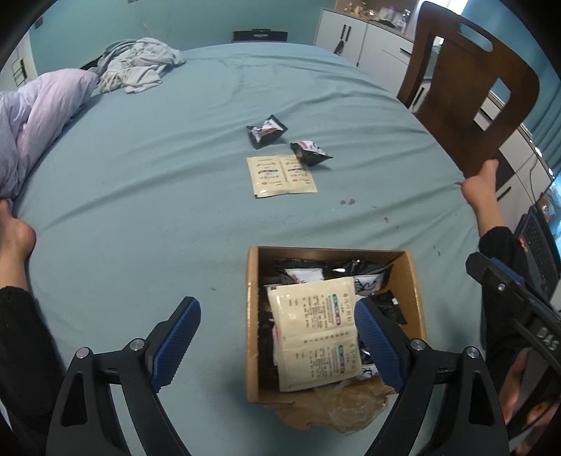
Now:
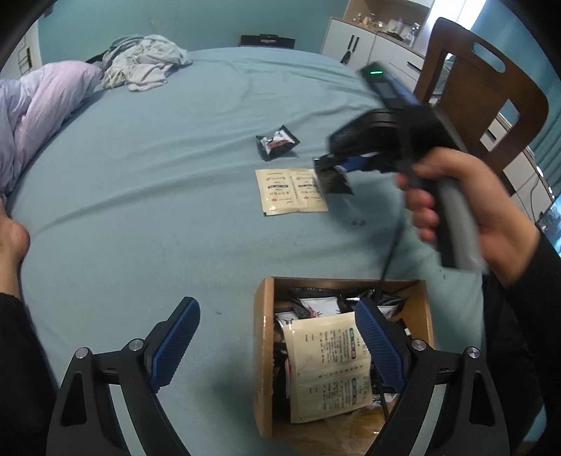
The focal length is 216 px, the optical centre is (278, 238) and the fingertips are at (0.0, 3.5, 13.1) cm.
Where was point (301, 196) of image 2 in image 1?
[290, 179]
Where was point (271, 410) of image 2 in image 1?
[256, 372]
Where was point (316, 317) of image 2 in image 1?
[299, 283]
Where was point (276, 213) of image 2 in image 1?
[267, 195]
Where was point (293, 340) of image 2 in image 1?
[278, 305]
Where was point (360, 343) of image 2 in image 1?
[344, 310]
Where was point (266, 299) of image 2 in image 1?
[250, 266]
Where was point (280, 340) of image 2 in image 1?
[267, 309]
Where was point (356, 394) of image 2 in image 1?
[344, 362]
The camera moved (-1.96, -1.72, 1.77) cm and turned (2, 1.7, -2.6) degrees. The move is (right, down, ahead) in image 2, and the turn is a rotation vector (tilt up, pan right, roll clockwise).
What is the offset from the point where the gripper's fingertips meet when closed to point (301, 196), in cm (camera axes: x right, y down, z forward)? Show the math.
Match in image 1: (290, 179)
Lens distortion: small
Without the rotation = (290, 179) rotated by (-2, -1.7, 2.6) degrees = (286, 188)
Parallax in x = 286 - 301 = -15 px
Pixels from centre = 286 - 278 = 8 px
Depth = (focal length * move right - pixels from centre * move ahead) / parallax = (216 * (-1.96) - 8 * 1.77) / (-15) = (-423.36 - 14.16) / (-15) = -437.52 / (-15) = 29.2 cm
Right of the camera ~ 3.2 cm
Down from the camera ~ -5.8 cm
Offset = (right, down, depth) - fingertips = (3.2, -5.8, 29.2) - (0.0, 3.5, 13.1) = (3.2, -9.3, 16.1) cm
Between the fingers? no
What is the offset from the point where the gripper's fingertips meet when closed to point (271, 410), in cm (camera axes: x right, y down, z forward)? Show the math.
Match in image 1: (256, 372)
Lens distortion: too large to triangulate
Depth by eye ~ 11.9 cm
Right of the camera ~ -0.5 cm
Down from the camera ~ 12.4 cm
Offset = (right, down, depth) - fingertips = (-0.5, 12.4, 11.9) - (0.0, 3.5, 13.1) = (-0.5, 8.9, -1.2) cm
Between the fingers? no
